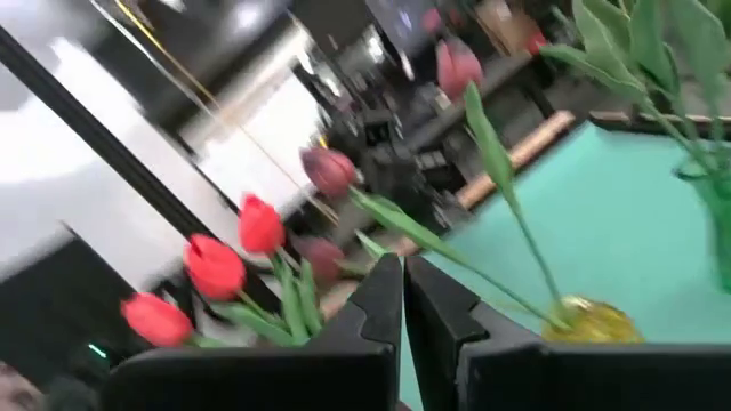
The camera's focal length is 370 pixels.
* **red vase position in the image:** Not in frame
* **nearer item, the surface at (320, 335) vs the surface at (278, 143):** The surface at (320, 335)
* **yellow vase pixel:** (593, 320)
